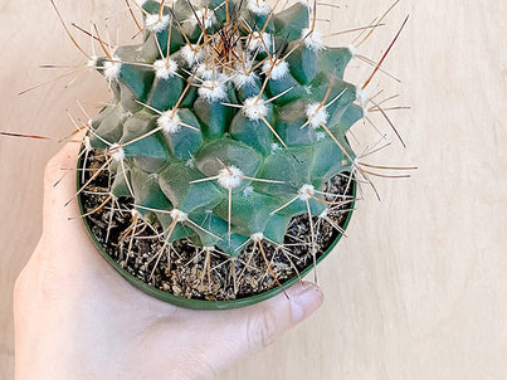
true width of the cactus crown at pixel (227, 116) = 9.2 cm
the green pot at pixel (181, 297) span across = 8.5 cm
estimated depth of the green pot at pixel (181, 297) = 43.2 cm
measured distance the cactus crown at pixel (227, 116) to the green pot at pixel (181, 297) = 9.2 cm
